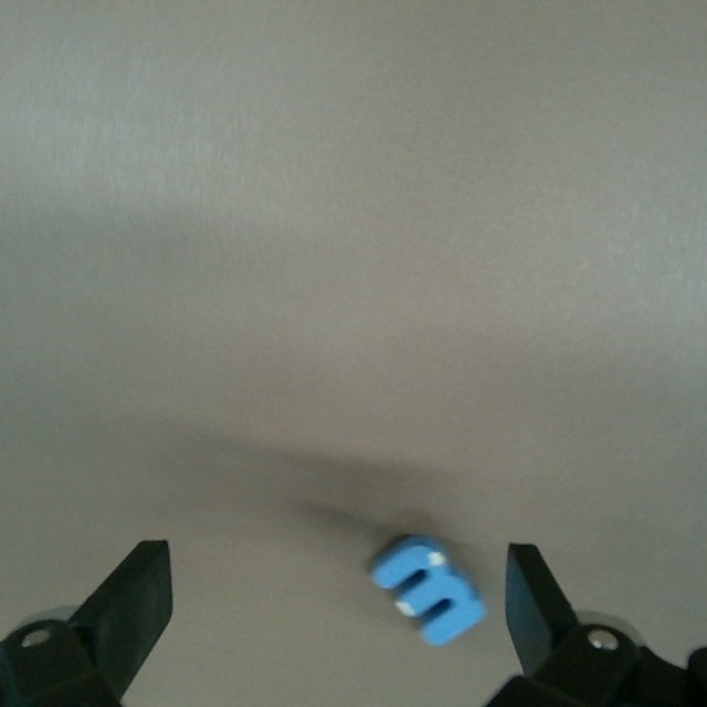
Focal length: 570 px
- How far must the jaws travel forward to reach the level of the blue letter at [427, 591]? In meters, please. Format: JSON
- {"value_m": 0.029}
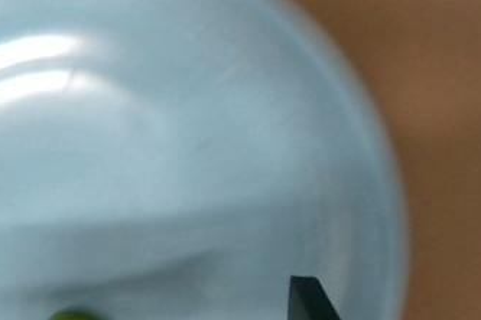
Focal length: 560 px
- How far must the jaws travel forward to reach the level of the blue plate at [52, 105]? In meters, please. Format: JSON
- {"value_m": 0.020}
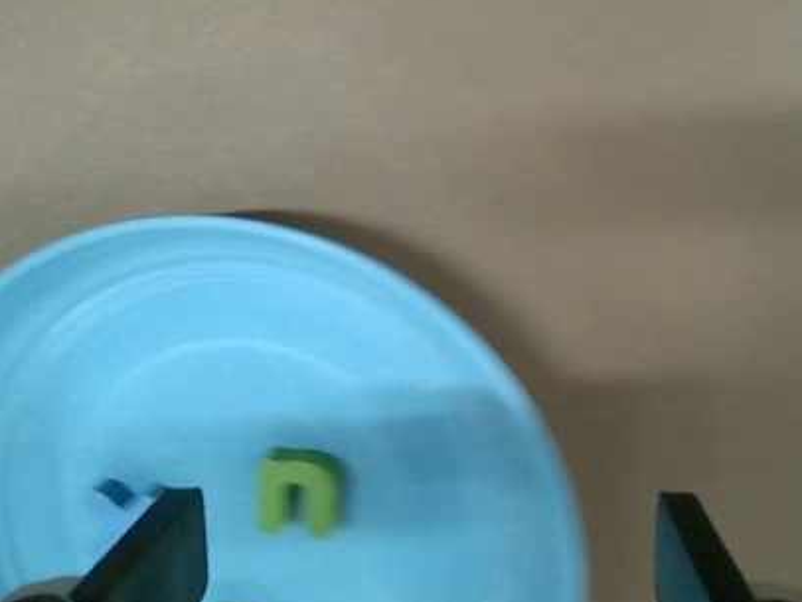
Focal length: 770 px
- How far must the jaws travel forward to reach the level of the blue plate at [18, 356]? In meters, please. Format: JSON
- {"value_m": 0.060}
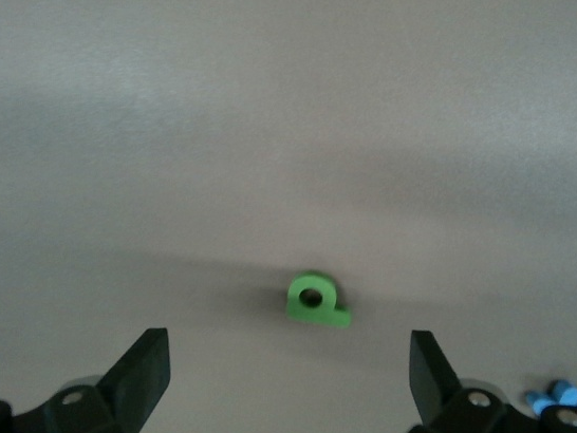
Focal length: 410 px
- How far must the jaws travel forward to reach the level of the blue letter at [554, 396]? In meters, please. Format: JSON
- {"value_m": 0.041}
